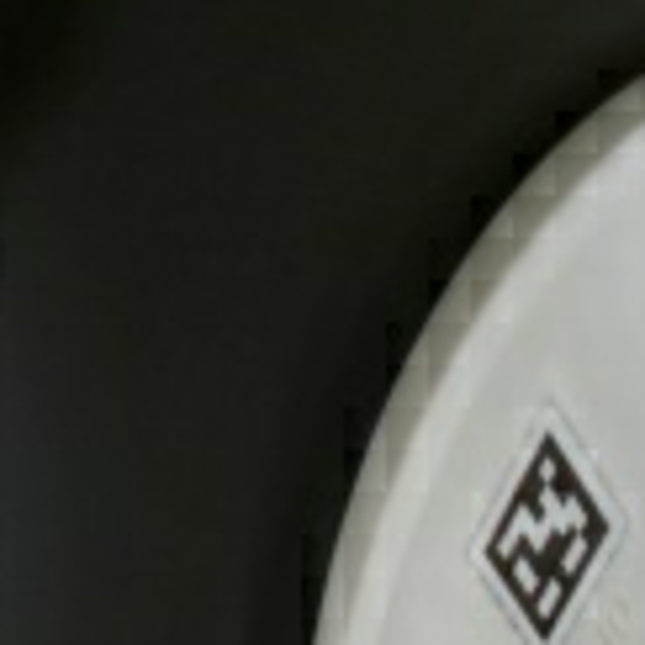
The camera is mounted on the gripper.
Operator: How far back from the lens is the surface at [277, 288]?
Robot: It's roughly 17.6 centimeters from the lens.
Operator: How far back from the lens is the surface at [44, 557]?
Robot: It's roughly 17.5 centimeters from the lens.
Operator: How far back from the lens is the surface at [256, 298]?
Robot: It's roughly 17.5 centimeters from the lens.
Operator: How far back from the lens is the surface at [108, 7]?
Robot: It's roughly 16.3 centimeters from the lens.
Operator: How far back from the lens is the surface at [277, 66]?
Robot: It's roughly 17.0 centimeters from the lens.
